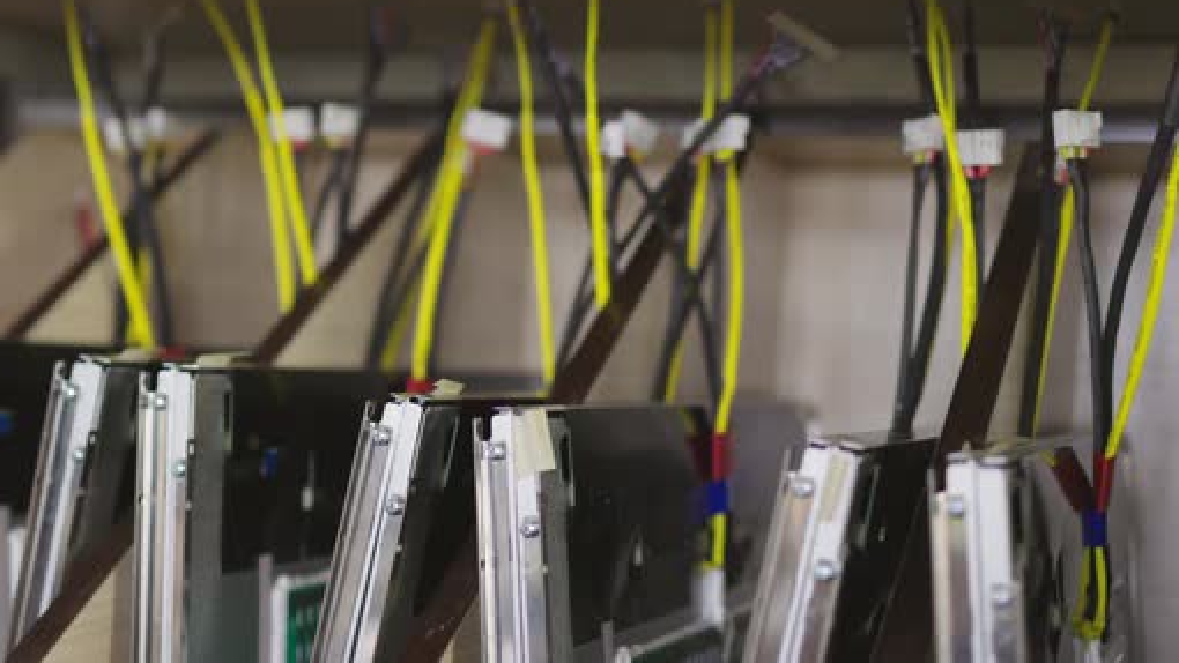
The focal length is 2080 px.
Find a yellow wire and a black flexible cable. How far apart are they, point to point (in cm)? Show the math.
Yellow wire: at (532, 185), depth: about 80.8 cm
Black flexible cable: at (1046, 225), depth: about 74.4 cm
Gap across the image: about 18.3 cm
Depth gap = 80.8 - 74.4 = 6.4 cm
Straight-line distance = sqrt(gap across the image^2 + depth gap^2) = sqrt(18.3^2 + 6.4^2) = 19.4 cm
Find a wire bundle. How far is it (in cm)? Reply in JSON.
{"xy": [100, 176], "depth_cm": 88.3}
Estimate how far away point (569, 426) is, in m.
0.68
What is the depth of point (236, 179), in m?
1.01
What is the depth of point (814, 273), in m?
0.93
